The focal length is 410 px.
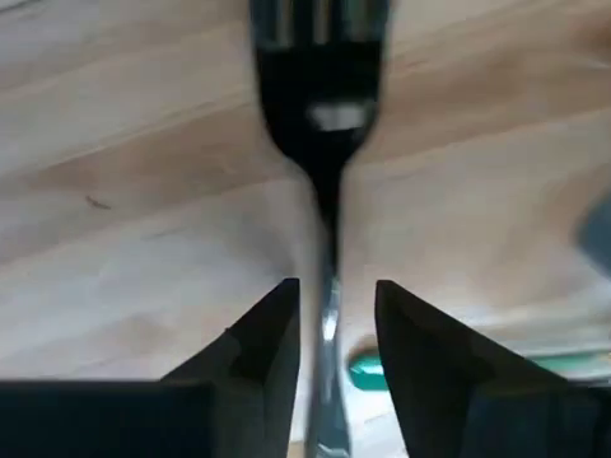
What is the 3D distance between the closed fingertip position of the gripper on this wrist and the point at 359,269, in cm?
1.1

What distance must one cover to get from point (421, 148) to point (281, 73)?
1.52 inches

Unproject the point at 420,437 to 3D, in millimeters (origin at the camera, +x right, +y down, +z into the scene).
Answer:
(21, 38, 76)

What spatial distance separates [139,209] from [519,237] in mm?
106

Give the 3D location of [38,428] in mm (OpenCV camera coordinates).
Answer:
(-23, 17, 35)

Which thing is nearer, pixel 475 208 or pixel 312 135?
pixel 312 135

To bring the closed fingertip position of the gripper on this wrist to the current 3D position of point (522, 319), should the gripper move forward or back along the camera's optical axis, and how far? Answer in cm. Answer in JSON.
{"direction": "forward", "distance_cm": 3.9}

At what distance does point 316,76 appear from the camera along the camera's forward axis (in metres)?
0.082

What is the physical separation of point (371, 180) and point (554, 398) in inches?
2.57

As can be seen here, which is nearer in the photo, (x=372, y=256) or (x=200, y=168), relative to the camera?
(x=200, y=168)

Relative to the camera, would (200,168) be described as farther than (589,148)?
No

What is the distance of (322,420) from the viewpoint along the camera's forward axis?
152 mm

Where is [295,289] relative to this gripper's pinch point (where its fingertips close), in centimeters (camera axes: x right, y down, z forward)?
(-1.2, -0.4, -1.2)

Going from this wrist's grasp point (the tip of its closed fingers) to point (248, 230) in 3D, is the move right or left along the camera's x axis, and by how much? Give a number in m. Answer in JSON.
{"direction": "left", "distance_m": 0.023}

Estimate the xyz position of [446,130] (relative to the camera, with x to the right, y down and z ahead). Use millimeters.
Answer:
(33, -23, 98)

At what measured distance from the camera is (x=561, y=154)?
10.9 cm

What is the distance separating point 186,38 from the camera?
7.5cm

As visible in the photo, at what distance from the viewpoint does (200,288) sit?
10.8cm

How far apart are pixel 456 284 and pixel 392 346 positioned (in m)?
0.050

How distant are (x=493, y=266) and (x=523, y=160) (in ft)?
0.118

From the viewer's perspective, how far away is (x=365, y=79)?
85 mm

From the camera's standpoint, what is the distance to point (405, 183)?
104 millimetres

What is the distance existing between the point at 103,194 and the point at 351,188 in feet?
0.183

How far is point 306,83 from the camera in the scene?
0.271 feet

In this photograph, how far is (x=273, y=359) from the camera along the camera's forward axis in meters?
0.065
